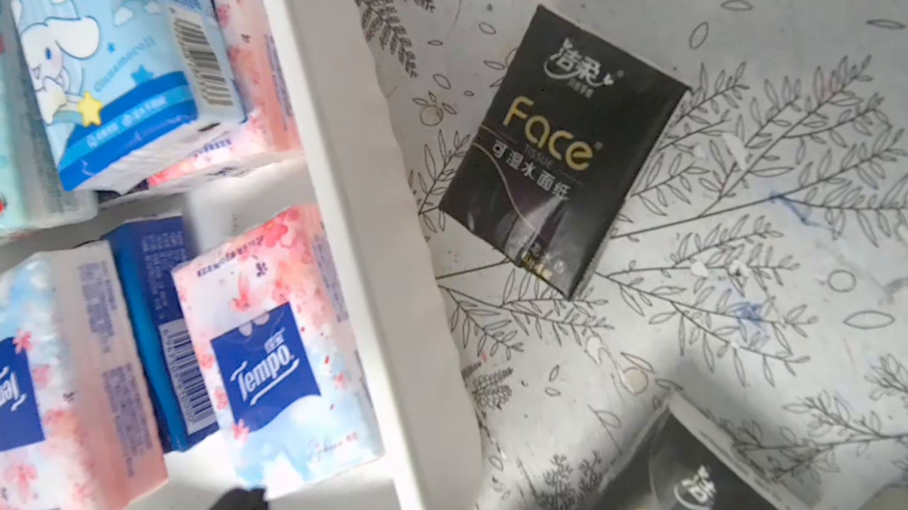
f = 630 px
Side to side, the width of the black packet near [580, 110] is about 4.4 centimetres.
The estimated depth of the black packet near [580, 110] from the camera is 16.6 centimetres.
